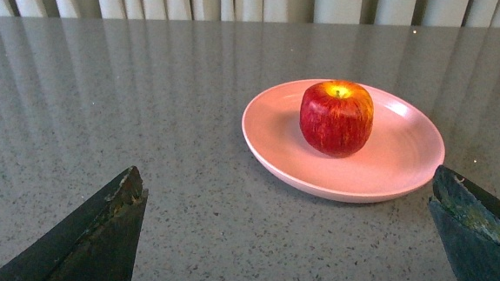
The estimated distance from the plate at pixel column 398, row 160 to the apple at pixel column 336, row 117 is nine centimetres.
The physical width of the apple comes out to seven centimetres.
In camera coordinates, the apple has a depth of thirty centimetres.
